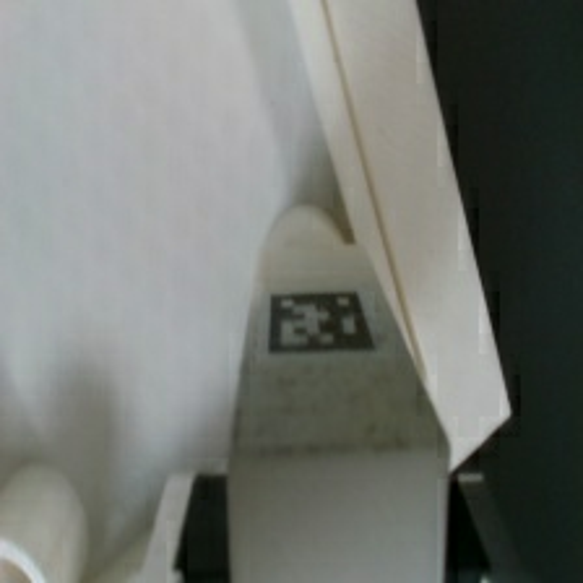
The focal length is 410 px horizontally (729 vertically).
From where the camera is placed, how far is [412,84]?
0.369 feet

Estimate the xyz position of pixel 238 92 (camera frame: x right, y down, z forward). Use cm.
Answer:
(-1.9, -3.7, 13.7)

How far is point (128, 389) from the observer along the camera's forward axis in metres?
0.153

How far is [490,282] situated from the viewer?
0.150 metres

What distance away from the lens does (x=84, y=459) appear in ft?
0.516

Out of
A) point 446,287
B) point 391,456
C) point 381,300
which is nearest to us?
point 391,456

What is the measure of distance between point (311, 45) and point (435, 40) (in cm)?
5.0

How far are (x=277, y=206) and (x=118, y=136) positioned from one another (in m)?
0.055

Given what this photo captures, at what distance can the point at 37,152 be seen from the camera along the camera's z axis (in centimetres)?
13.9

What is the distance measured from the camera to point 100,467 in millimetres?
158

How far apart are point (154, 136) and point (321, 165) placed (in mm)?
57

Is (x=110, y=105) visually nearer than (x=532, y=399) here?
Yes

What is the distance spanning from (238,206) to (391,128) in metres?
0.056

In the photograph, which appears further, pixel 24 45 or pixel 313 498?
pixel 24 45

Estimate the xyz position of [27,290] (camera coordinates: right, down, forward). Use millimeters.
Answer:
(-95, 1, 146)

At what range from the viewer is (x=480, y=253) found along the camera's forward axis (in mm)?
149

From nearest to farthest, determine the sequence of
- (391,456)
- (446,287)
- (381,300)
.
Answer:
1. (391,456)
2. (381,300)
3. (446,287)

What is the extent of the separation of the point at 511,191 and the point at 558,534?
8.6 centimetres

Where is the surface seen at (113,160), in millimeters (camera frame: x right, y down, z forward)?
(-62, -24, 140)

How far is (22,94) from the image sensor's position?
136mm

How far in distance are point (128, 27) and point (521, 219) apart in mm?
139

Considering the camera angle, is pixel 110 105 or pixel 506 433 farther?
pixel 506 433

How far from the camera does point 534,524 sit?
16.7 centimetres
